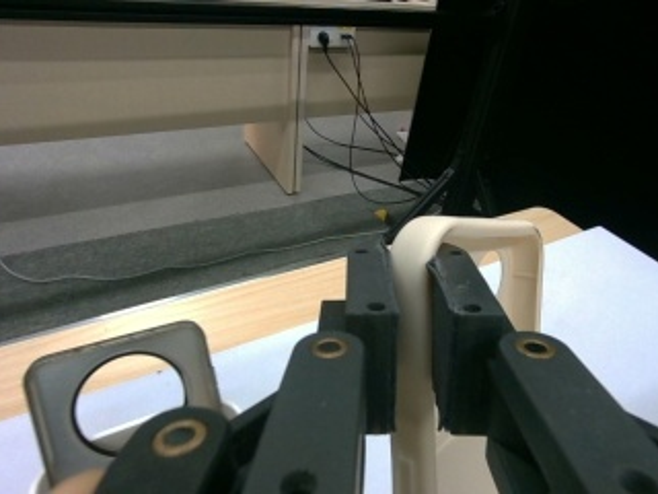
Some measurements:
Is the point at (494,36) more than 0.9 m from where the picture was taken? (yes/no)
Yes.
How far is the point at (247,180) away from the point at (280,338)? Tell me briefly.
~1.65 m
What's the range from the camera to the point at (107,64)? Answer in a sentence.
The depth is 1.38 m.
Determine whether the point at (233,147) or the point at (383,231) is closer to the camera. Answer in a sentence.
The point at (383,231) is nearer the lens.
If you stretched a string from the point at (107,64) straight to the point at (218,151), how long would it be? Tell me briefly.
0.83 m
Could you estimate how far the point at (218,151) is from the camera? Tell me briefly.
Looks like 2.19 m.
